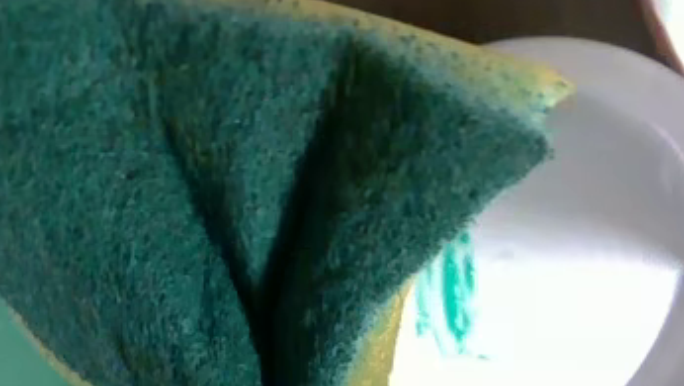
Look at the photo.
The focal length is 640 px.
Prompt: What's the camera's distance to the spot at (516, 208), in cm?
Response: 25.5 cm

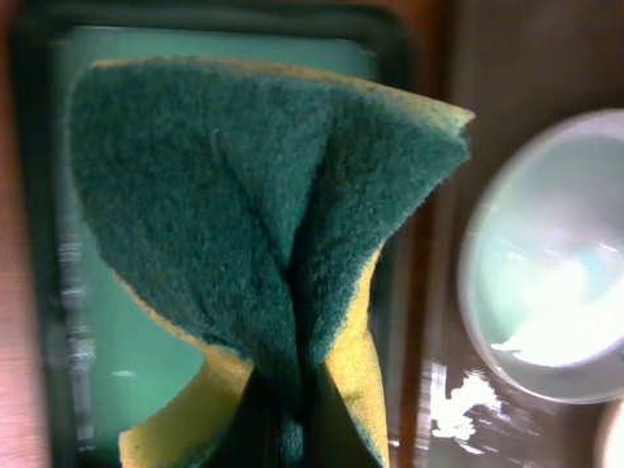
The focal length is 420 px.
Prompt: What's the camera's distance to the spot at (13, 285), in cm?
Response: 23.3 cm

